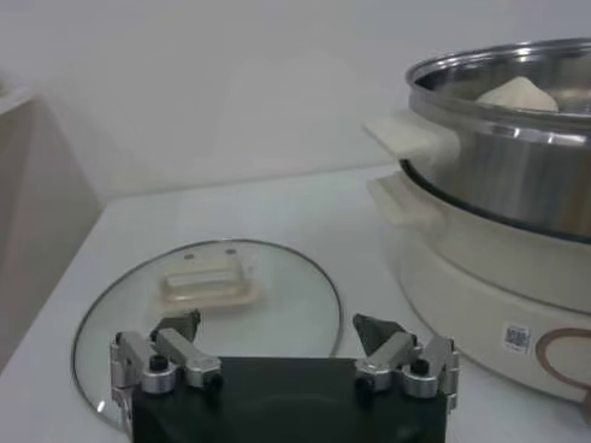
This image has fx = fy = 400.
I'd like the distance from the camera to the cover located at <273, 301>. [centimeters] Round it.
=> It's about 44cm away.
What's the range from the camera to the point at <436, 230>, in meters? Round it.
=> 0.32m.
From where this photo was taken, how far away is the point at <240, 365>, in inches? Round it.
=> 6in, roughly.
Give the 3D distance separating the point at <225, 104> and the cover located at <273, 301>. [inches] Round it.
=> roughly 14in
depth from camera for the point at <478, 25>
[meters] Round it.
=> Around 0.63m.
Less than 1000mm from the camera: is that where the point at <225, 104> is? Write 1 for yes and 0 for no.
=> 1
